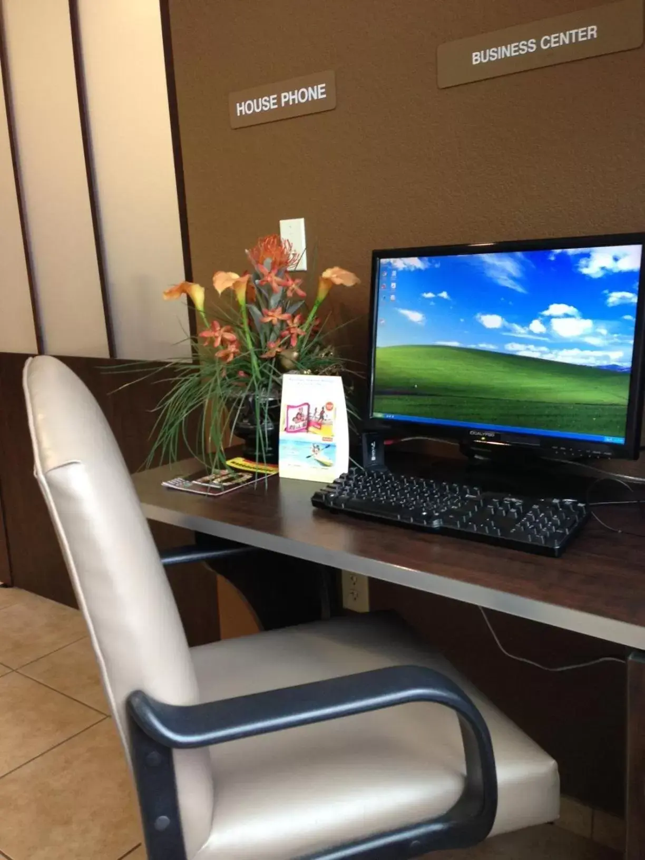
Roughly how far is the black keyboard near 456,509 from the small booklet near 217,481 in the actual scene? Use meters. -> The direct distance between the black keyboard near 456,509 and the small booklet near 217,481 works out to 0.51 m.
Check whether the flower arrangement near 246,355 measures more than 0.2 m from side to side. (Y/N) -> Y
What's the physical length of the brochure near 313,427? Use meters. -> From one end to the other, the brochure near 313,427 is roughly 0.19 m.
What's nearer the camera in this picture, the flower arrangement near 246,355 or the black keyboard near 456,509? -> Looking at the flower arrangement near 246,355 and the black keyboard near 456,509, what sits nearer the lens is the black keyboard.
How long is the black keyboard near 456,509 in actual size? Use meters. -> The longest visible dimension of the black keyboard near 456,509 is 0.42 m.
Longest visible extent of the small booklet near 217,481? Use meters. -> The object referred to as the small booklet near 217,481 is roughly 0.21 m long.
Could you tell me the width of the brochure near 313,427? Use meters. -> The brochure near 313,427 has a width of 0.12 m.
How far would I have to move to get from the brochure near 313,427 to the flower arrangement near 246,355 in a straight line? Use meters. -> The distance of the brochure near 313,427 from the flower arrangement near 246,355 is about 0.21 m.
